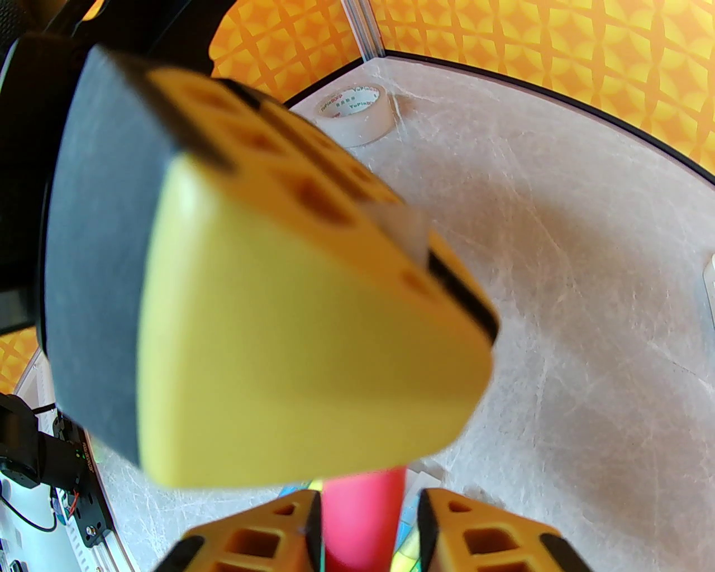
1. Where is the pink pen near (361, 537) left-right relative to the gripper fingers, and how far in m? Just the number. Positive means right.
-0.002
